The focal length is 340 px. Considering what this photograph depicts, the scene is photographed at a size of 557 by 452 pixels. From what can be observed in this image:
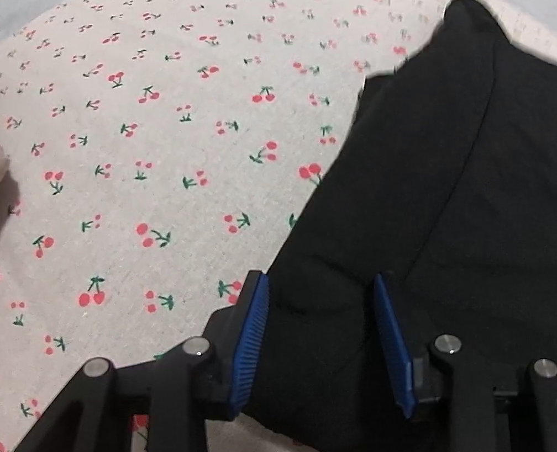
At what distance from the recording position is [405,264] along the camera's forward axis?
0.439 ft

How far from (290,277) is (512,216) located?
0.116 metres

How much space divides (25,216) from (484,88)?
12.59 inches

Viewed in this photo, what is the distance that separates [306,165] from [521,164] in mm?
133

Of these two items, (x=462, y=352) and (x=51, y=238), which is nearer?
(x=462, y=352)

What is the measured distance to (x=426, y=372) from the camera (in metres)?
0.069

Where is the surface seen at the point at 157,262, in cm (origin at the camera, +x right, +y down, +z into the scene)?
(-6.7, 2.1, 17.9)

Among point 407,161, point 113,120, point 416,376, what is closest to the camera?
point 416,376

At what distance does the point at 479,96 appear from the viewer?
0.580 ft

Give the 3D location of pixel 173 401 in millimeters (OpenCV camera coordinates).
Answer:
(-23, 37, 63)

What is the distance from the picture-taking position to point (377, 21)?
294 mm

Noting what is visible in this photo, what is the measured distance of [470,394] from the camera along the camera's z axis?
57mm

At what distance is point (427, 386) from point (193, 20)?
13.39 inches

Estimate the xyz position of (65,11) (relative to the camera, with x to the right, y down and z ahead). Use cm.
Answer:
(-27.5, -25.3, 29.8)

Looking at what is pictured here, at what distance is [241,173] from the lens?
0.207m

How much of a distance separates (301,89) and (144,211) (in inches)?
5.66

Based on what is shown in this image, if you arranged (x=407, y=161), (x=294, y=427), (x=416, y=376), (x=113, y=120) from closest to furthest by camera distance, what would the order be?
(x=416, y=376) → (x=294, y=427) → (x=407, y=161) → (x=113, y=120)

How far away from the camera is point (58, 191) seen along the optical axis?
195 millimetres

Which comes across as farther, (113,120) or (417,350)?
(113,120)

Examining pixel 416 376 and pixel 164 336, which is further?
pixel 164 336

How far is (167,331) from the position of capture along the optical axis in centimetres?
16.3

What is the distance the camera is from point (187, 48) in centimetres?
26.1

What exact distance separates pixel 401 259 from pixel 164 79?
219 millimetres
